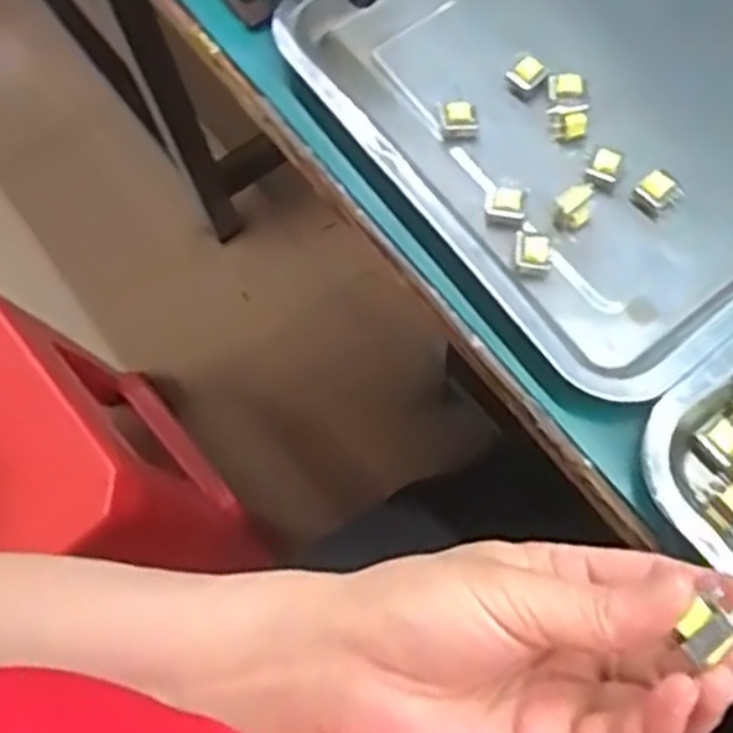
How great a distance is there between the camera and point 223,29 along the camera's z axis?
494 mm

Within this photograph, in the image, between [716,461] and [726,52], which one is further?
[726,52]

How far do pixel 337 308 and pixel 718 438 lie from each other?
0.851 meters

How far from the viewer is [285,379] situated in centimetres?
117.6

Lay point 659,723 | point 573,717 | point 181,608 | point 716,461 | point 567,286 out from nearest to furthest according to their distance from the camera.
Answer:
1. point 659,723
2. point 573,717
3. point 181,608
4. point 716,461
5. point 567,286

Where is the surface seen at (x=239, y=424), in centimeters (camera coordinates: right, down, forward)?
(-15.8, 6.7, 116.4)

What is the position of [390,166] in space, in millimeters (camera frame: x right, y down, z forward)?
(13, -101, 435)

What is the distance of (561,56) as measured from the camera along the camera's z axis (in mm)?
479

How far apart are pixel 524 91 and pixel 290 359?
74.6cm

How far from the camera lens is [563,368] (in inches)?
15.79

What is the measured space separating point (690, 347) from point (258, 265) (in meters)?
0.919

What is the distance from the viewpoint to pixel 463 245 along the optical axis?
41.7 cm

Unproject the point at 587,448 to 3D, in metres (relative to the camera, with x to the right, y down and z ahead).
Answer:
(0.103, 0.036, 0.411)

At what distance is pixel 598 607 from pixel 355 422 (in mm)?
880

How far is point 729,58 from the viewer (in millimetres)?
476

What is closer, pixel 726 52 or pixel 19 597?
pixel 19 597

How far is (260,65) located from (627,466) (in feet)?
0.966

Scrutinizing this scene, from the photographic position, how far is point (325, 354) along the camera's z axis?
3.863ft

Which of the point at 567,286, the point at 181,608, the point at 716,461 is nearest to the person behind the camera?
the point at 181,608

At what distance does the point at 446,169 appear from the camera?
1.525 feet

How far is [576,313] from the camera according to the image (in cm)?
42.7

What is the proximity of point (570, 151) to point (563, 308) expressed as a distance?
93 mm

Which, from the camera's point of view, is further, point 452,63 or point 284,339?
point 284,339
